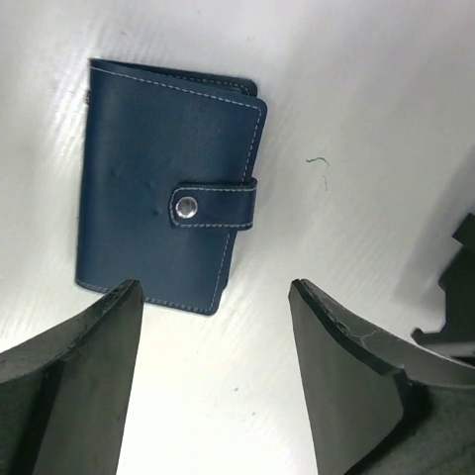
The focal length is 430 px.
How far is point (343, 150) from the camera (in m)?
0.201
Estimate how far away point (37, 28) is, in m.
0.185
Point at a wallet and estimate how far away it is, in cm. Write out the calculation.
Location: (176, 121)
Edge pixels: (82, 178), (254, 200)
Size in the image = √((254 − 82)² + (200 − 178)²) = 173 px
Actual size ≈ 7.9 cm
Depth = focal length × actual size / size in the image = 430 × 7.9 / 173 = 19.6 cm
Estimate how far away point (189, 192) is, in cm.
19.1
